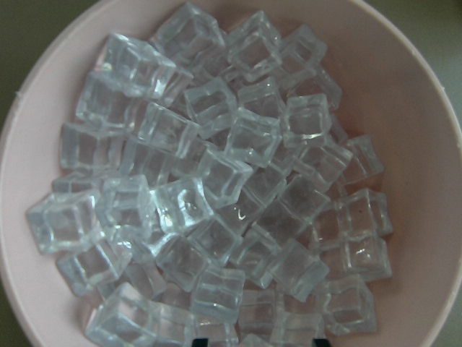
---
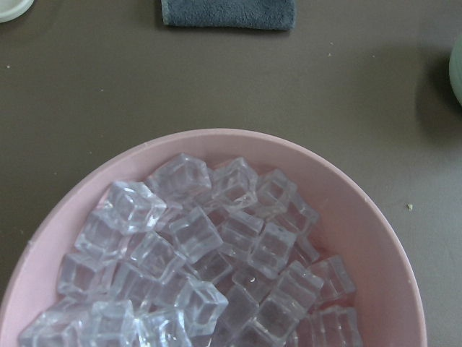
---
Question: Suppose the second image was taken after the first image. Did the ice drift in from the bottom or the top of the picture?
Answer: the top

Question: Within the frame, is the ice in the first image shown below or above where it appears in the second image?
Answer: above

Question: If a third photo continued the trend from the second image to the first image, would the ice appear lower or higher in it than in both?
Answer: higher

